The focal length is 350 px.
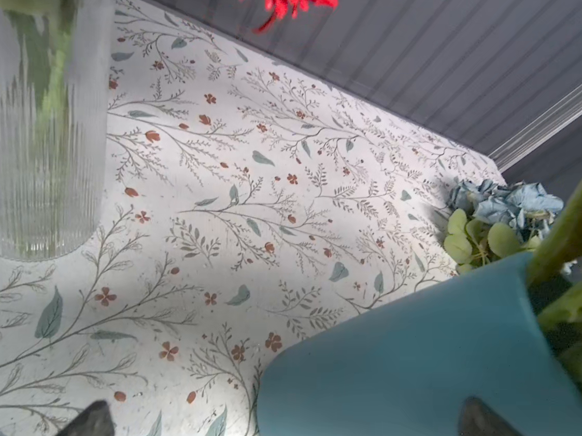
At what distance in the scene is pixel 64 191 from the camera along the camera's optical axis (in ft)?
0.715

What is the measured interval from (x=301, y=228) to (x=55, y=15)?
0.996 ft

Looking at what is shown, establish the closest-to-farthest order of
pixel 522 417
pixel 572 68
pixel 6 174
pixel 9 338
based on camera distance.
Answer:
1. pixel 522 417
2. pixel 6 174
3. pixel 9 338
4. pixel 572 68

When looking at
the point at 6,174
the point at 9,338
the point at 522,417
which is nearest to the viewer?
the point at 522,417

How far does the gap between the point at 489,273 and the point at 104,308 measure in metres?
0.254

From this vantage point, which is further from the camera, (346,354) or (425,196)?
(425,196)

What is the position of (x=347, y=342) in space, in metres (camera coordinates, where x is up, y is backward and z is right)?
(-0.070, -0.211, 0.034)

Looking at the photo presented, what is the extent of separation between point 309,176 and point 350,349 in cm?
29.1

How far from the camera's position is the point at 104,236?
28.6cm

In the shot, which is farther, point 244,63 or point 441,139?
point 441,139

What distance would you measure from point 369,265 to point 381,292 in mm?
34

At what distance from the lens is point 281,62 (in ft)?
1.914

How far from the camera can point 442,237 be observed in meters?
0.561

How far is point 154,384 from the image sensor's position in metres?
0.251

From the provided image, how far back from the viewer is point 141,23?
451 millimetres

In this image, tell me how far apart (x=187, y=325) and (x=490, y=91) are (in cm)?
75.9

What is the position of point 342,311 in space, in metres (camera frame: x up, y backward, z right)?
(-0.094, -0.376, 0.055)

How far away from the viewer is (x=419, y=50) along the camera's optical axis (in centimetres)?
64.8

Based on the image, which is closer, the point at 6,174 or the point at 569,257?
the point at 569,257

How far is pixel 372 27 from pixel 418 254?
37.2cm

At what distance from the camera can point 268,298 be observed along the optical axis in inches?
13.30

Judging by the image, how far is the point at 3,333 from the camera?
0.727ft

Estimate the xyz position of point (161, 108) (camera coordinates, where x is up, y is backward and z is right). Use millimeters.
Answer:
(116, -392, -147)
